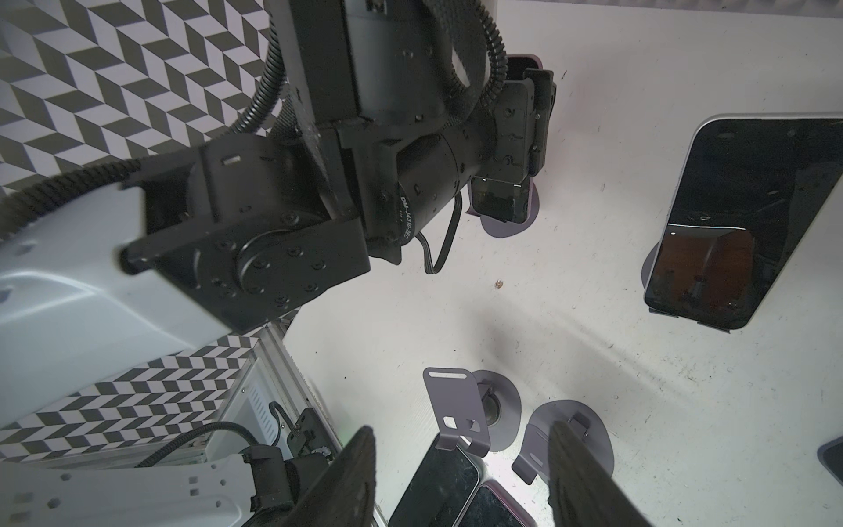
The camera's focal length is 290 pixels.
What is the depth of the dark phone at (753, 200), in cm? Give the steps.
Actual span ≈ 13.8 cm
Edges: (713, 326), (780, 117)
Span in the image = √((780 − 713)² + (326 − 117)²) = 219 px
Depth = focal length × actual span ÷ span in the image = 290 × 13.8 ÷ 219 = 18.3 cm
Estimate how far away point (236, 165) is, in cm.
12.8
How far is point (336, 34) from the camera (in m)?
0.11
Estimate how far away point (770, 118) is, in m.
0.16
